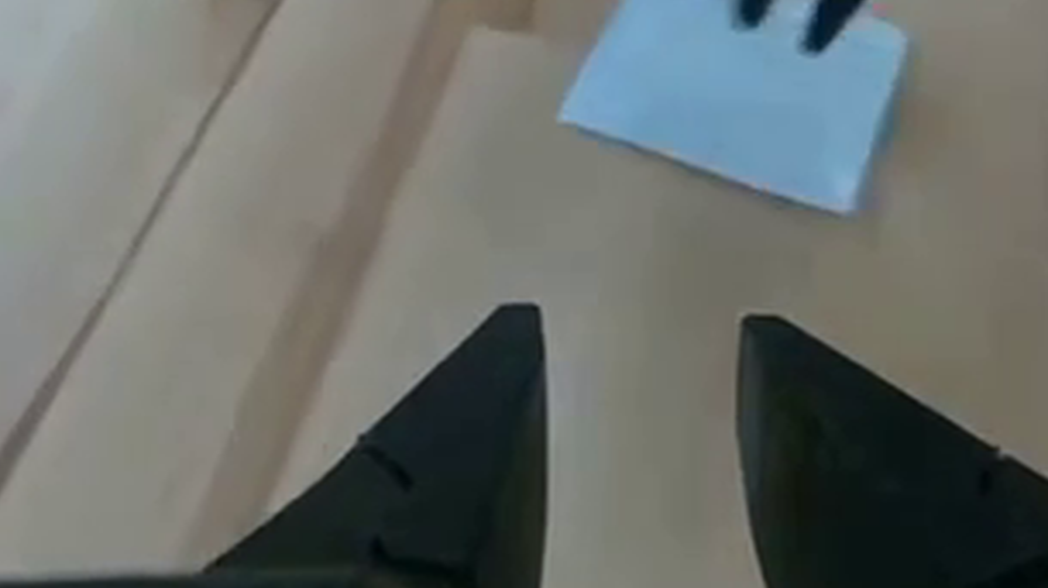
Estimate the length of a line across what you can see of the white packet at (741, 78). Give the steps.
Actual span ≈ 6.7 cm
Endpoints: (602, 32), (892, 129)
Span in the image = √((892 − 602)² + (129 − 32)²) = 306 px
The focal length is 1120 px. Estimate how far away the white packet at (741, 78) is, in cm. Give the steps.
Distance = focal length × actual span ÷ span in the image = 1120 × 6.7 ÷ 306 = 24.5 cm
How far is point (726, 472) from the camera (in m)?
0.189
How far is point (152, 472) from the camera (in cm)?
18.5
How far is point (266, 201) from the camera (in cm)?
22.1
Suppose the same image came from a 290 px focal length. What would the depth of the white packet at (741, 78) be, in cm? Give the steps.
Distance = focal length × actual span ÷ span in the image = 290 × 6.7 ÷ 306 = 6.3 cm
